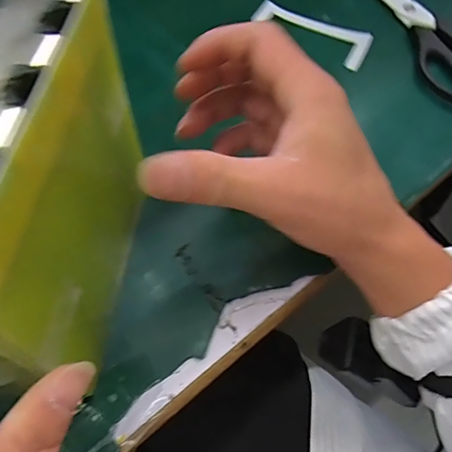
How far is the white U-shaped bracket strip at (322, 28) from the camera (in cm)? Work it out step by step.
Edges: (261, 3), (366, 55)
Actual span ≈ 10.0 cm
Apparent span = √((366 − 261)² + (55 − 3)²) = 117 px
Focal length ≈ 450 px
Depth = focal length × actual span / apparent span = 450 × 10.0 / 117 = 38.5 cm
